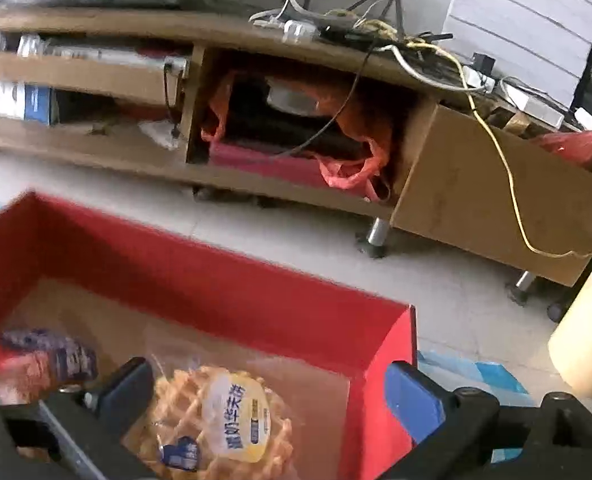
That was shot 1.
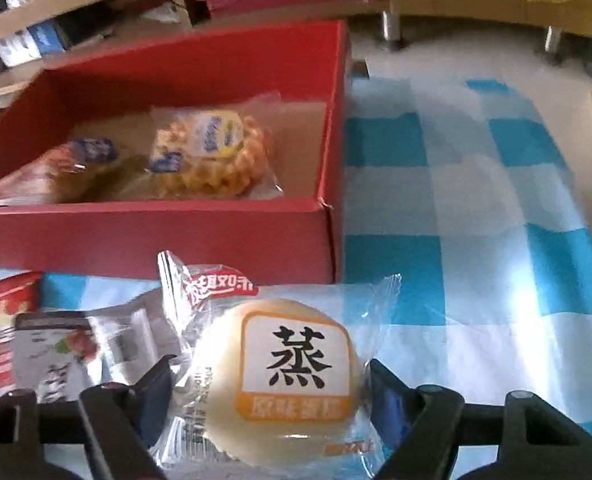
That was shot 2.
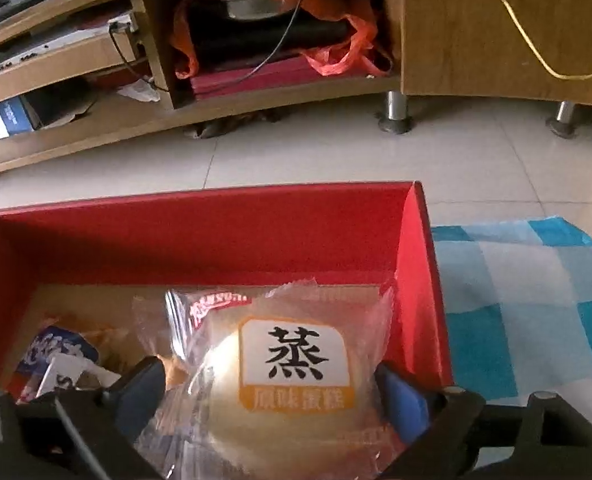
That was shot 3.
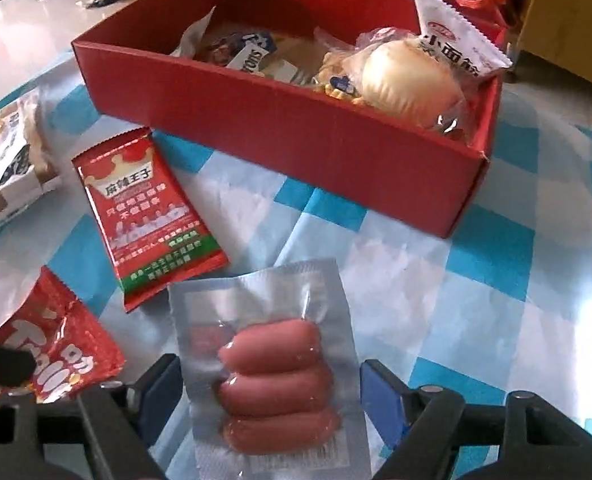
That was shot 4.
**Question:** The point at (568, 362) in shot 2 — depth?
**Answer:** 167mm

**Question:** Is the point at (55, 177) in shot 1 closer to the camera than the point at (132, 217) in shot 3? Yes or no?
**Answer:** no

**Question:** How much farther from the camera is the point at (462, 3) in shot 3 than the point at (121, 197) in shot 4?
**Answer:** 268mm

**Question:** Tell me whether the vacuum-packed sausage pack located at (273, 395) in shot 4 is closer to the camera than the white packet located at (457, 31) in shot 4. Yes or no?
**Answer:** yes

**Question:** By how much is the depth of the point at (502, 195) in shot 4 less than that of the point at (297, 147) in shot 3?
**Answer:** 524mm

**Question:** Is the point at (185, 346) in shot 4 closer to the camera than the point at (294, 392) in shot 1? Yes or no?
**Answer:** yes

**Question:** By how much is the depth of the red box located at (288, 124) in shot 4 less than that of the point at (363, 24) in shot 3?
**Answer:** 390mm

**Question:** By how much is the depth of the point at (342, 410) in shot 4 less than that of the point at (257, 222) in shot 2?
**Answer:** 42mm

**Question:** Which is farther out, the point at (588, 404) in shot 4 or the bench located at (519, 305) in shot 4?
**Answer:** the bench located at (519, 305) in shot 4

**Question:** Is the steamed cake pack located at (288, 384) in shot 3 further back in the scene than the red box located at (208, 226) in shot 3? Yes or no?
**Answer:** no

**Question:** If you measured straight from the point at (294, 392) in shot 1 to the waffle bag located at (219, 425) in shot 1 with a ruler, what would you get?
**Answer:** 75mm

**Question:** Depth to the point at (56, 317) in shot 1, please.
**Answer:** 256mm

